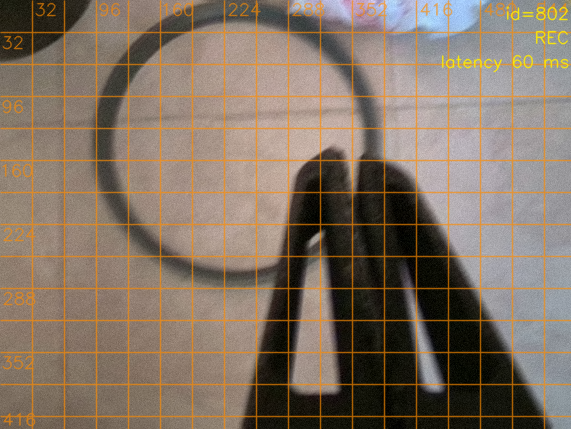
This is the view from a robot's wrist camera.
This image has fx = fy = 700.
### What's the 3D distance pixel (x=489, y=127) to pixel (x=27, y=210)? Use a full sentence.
Pixel (x=489, y=127) and pixel (x=27, y=210) sit about 41.9 centimeters from each other.

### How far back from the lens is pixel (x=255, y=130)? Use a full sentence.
Looking through the camera, pixel (x=255, y=130) is about 62.3 centimeters away.

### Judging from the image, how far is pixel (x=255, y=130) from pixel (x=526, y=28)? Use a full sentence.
A straight line from pixel (x=255, y=130) to pixel (x=526, y=28) would be 25.9 centimeters long.

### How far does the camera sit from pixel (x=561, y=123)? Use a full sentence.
As far as I can tell, pixel (x=561, y=123) is 60.8 centimeters from the camera.

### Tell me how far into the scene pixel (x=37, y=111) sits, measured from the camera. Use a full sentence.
Pixel (x=37, y=111) has a depth from the camera of 63.2 centimeters.

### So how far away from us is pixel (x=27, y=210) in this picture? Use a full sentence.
From where the picture was taken, pixel (x=27, y=210) is about 62.8 centimeters away.

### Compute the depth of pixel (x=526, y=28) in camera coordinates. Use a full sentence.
Pixel (x=526, y=28) has a depth from the camera of 61.2 centimeters.

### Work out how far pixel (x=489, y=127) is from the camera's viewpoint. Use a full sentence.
Seen from the camera, pixel (x=489, y=127) lies at a depth of 61.1 centimeters.

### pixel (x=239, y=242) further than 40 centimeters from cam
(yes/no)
yes

